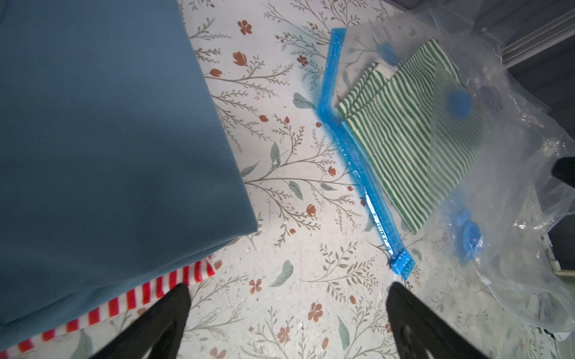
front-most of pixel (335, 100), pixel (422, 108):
Pixel (335, 100).
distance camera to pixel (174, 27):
15.2 centimetres.
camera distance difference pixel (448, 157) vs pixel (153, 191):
20.7 centimetres.
